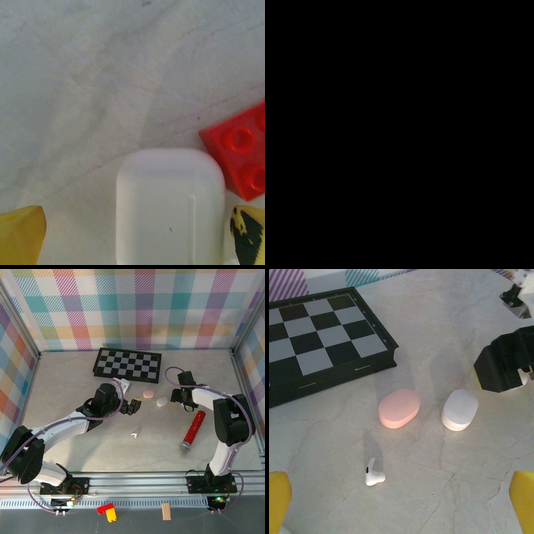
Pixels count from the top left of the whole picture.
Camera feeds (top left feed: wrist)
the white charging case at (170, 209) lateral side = Right
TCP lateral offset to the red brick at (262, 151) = 4.7 cm right
